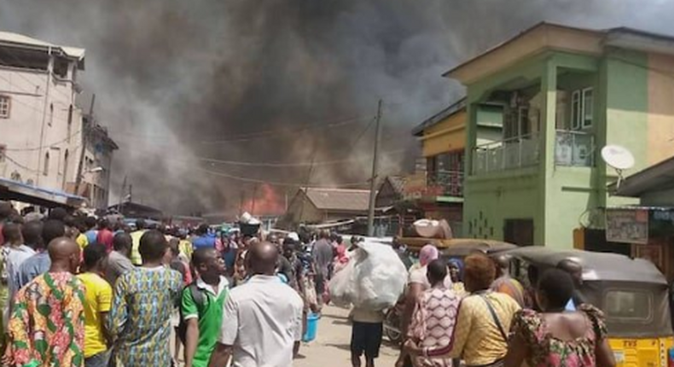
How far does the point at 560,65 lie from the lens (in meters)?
14.7

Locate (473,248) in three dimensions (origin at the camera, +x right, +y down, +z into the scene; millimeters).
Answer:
(1745, 832, 8750)

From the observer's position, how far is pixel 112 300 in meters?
3.64

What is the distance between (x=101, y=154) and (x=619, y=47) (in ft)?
130

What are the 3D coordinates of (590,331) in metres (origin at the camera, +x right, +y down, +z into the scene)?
(1.15, 0.67, 3.10)

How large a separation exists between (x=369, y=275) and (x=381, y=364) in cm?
267

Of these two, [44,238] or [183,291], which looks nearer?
[183,291]

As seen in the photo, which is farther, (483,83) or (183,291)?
(483,83)

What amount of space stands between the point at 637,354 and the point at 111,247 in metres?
5.14

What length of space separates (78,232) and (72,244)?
3.68 m

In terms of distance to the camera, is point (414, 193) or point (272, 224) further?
point (272, 224)

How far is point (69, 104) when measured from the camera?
35.7m

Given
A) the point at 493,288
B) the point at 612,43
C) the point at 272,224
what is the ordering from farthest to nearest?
the point at 272,224, the point at 612,43, the point at 493,288

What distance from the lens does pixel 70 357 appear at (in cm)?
348

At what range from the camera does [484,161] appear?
17891 millimetres

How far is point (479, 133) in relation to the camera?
2017 cm

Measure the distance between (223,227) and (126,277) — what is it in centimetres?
2677

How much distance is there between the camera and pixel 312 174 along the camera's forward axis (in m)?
43.2

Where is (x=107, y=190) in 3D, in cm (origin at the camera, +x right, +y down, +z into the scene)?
(-1705, 54, 5091)

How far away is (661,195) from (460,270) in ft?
24.3

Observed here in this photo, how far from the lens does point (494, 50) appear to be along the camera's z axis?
1652cm

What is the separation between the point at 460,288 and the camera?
17.4 feet

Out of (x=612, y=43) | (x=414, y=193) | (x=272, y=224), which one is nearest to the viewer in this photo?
(x=612, y=43)
